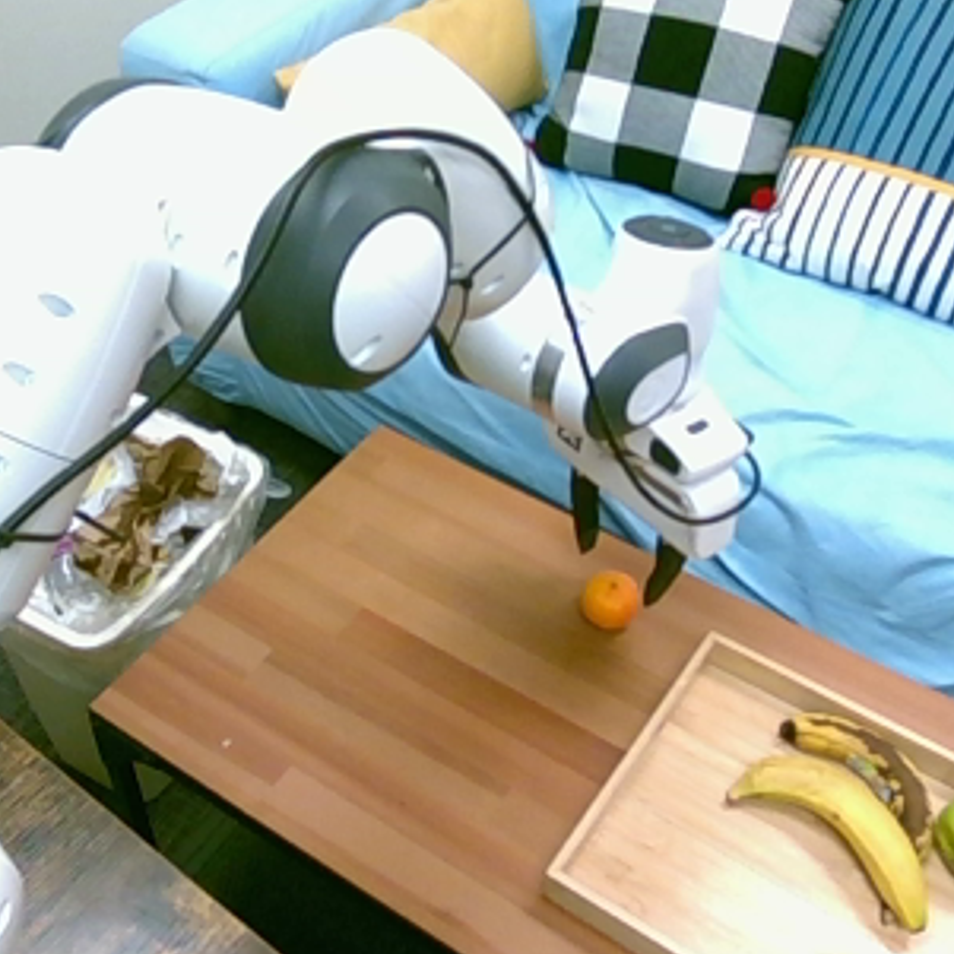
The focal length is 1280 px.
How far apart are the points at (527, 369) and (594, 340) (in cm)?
5.3
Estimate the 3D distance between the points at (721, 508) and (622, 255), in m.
0.22
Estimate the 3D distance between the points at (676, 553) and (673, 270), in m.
0.28
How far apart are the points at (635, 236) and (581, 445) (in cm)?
23.7
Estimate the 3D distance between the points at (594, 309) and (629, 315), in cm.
2.5
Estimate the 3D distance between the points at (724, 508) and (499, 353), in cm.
23.1
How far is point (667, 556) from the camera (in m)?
1.07
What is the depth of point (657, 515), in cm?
104.8
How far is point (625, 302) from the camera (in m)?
0.89
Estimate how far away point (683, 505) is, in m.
1.01
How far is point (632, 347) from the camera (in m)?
0.88
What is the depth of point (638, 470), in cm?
104.9
